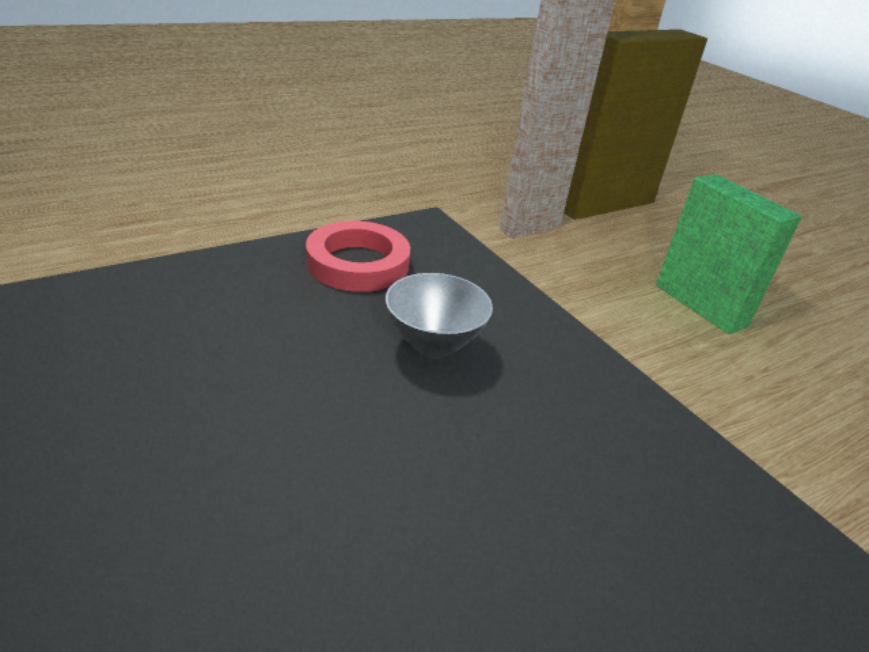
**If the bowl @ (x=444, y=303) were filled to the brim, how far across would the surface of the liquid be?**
9.5 cm

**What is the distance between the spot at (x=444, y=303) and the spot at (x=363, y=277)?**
9.9 cm

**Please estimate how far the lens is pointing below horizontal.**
36 degrees

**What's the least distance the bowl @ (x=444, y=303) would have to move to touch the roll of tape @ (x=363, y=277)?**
6.6 cm

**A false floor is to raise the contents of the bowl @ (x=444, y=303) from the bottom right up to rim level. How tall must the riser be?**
4.8 cm

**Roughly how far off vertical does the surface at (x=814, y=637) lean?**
90 degrees

